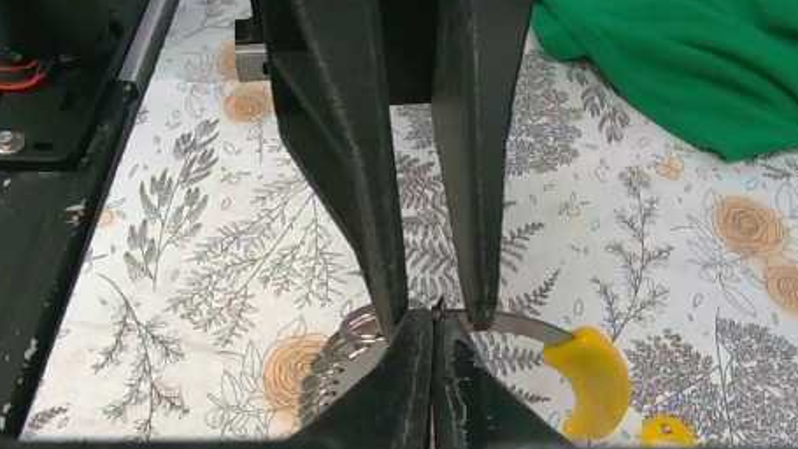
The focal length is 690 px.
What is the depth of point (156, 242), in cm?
33.4
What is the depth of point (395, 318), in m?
0.148
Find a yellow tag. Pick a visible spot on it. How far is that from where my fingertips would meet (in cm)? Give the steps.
Where the fingertips would meet: pixel (434, 330), depth ~ 14.9 cm
Yellow tag: pixel (663, 430), depth ~ 28.9 cm
Ahead = object depth - fingertip depth = 28.9 - 14.9 = 14.0 cm
Right of the fingertips ~ 9.6 cm
Down from the fingertips ~ 6.0 cm
Straight-line distance = sqrt(ahead**2 + right**2 + down**2) = sqrt(14.0**2 + 9.6**2 + 6.0**2) = 18.0 cm
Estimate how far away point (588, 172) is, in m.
0.375
